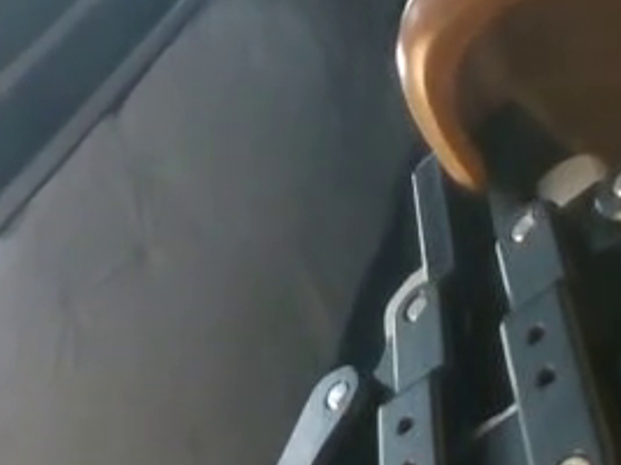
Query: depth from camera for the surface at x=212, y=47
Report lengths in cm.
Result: roughly 332.2 centimetres
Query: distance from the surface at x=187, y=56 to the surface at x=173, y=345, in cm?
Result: roughly 84.1 centimetres
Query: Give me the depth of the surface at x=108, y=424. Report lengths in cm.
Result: roughly 237.5 centimetres
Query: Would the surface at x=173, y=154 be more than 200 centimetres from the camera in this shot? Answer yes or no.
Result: yes
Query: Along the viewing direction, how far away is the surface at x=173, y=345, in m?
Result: roughly 2.621 metres
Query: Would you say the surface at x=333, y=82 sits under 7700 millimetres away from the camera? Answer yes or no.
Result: yes
